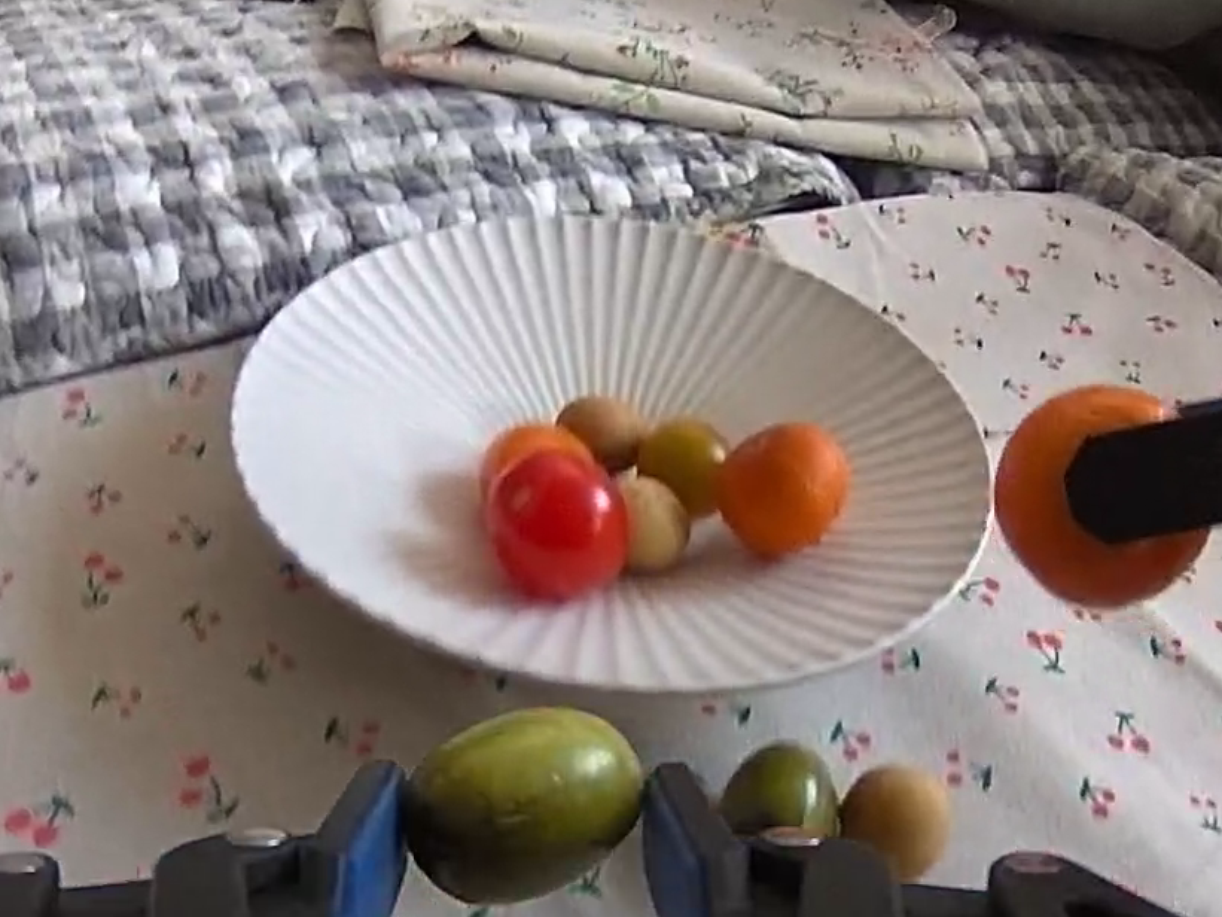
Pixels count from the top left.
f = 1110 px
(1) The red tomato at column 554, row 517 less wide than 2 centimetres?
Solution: Nope
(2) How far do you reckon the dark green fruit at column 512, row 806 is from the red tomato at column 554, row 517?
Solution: Roughly 13.6 centimetres
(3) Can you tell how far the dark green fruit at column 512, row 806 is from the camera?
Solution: Roughly 13.7 centimetres
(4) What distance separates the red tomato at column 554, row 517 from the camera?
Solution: Roughly 26.7 centimetres
